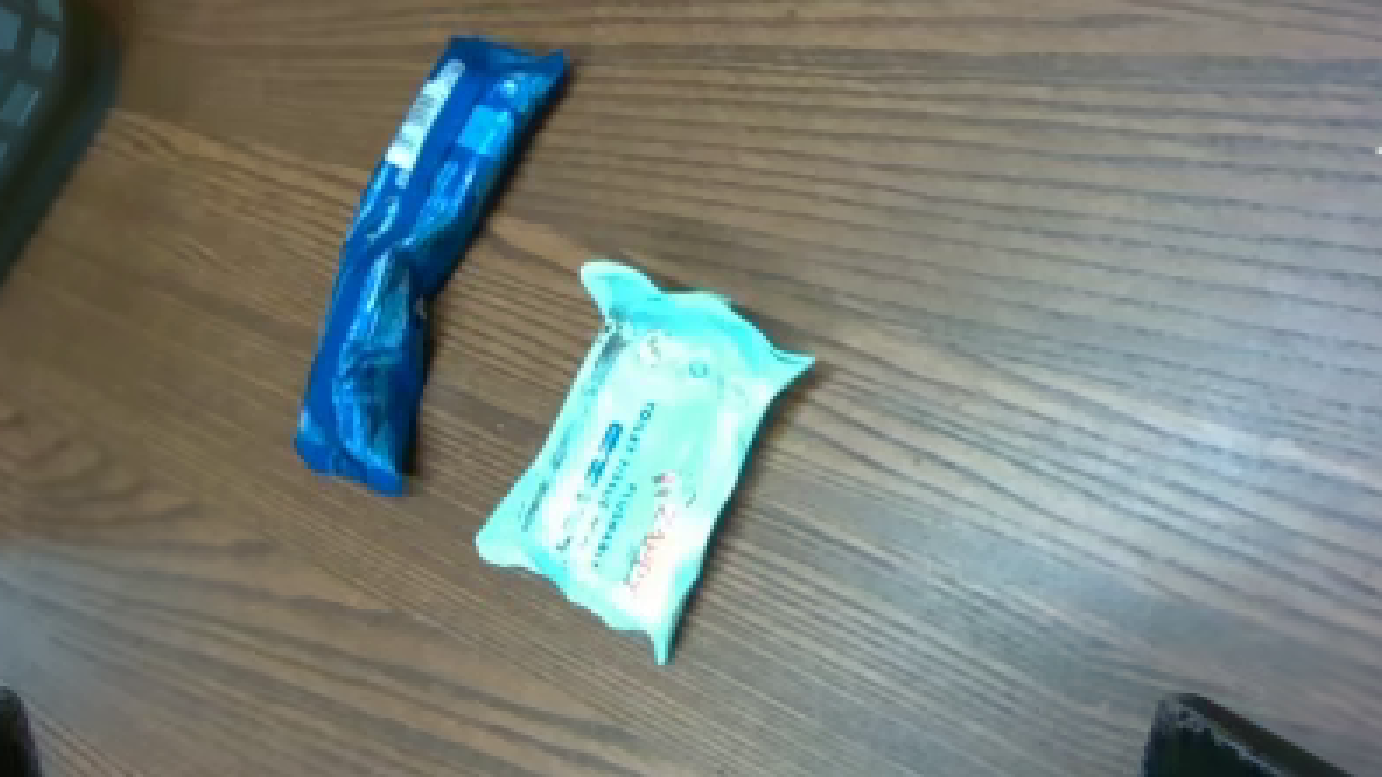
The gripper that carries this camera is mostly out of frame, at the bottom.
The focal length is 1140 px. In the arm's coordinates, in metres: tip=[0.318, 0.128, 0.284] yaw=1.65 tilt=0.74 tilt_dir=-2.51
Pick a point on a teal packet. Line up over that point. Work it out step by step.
Teal packet: pixel (603, 523)
Spot straight below the gripper: (985, 603)
Error right in the picture ≈ -0.122 m
Error up in the picture ≈ 0.026 m
Picture right, in the arm's axes = (cos(yaw), sin(yaw)) = (cos(1.65), sin(1.65)) = (-0.079, 0.997)
Picture up, in the arm's axes = (-sin(yaw), cos(yaw)) = (-0.997, -0.079)
Move = error right × picture right + error up × picture up = -0.122 × (-0.079, 0.997) + 0.026 × (-0.997, -0.079) = (-0.016, -0.124) m
Goal = tip + move = (0.318, 0.128) + (-0.016, -0.124) = (0.302, 0.004) m
Distance to move = √((-0.016)² + (-0.124)²) = 0.125 m
Lined up already (within 0.02 m)? 0.125 ≥ 0.02, so no
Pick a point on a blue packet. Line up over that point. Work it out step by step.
Blue packet: pixel (495, 82)
Spot straight below the gripper: (985, 603)
Error right in the picture ≈ -0.170 m
Error up in the picture ≈ 0.196 m
Picture right, in the arm's axes = (cos(yaw), sin(yaw)) = (cos(1.65), sin(1.65)) = (-0.079, 0.997)
Picture up, in the arm's axes = (-sin(yaw), cos(yaw)) = (-0.997, -0.079)
Move = error right × picture right + error up × picture up = -0.170 × (-0.079, 0.997) + 0.196 × (-0.997, -0.079) = (-0.182, -0.185) m
Goal = tip + move = (0.318, 0.128) + (-0.182, -0.185) = (0.136, -0.057) m
Distance to move = √((-0.182)² + (-0.185)²) = 0.260 m
Lined up already (within 0.02 m)? 0.260 ≥ 0.02, so no
